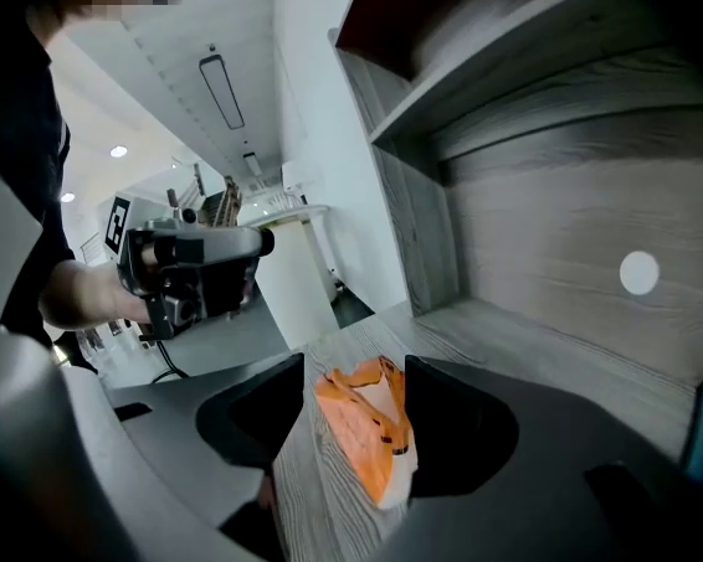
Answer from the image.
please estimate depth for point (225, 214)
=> 263.5 centimeters.
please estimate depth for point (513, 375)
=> 17.4 centimeters.
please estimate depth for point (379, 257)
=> 75.3 centimeters.
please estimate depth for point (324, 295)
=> 91.9 centimeters.
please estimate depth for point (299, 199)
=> 117.6 centimeters.
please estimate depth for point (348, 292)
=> 186.2 centimeters.
